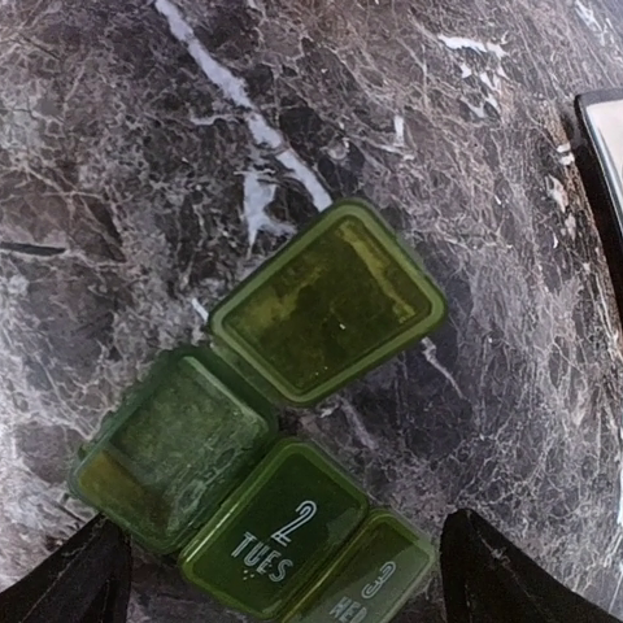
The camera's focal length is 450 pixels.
In a straight line, how far is the pill box at (258,454) from the fingertips?
A. 0.9 inches B. 1.4 inches
Answer: A
